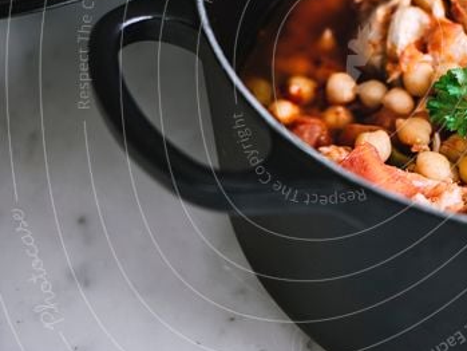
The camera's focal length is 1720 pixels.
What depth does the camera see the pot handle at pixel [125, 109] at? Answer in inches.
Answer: 24.0
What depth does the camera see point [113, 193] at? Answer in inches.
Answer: 29.7
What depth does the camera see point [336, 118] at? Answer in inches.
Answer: 28.2
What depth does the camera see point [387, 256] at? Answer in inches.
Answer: 23.6
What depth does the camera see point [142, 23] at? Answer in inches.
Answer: 24.9
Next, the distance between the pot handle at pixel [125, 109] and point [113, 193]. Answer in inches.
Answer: 6.0
